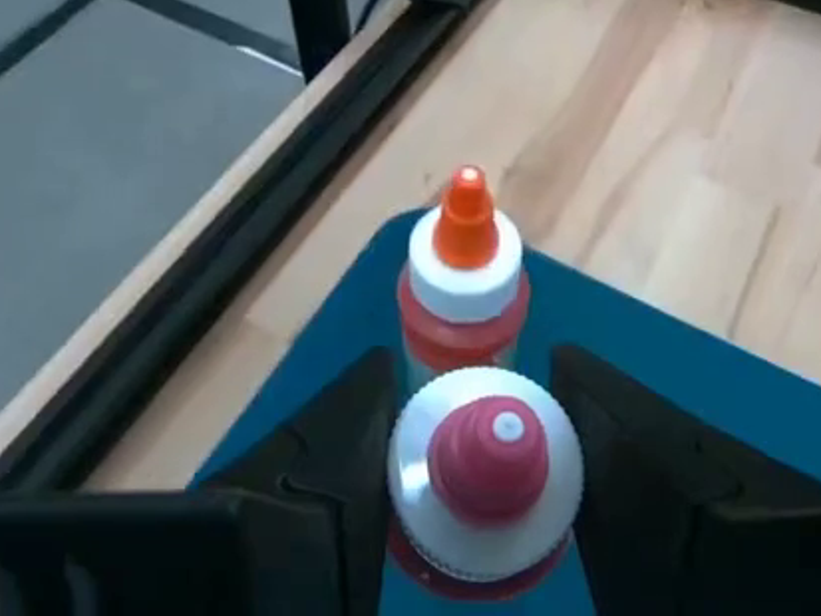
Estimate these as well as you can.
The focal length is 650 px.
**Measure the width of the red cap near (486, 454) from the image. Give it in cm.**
1.5 centimetres.

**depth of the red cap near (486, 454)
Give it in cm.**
7.7 centimetres.

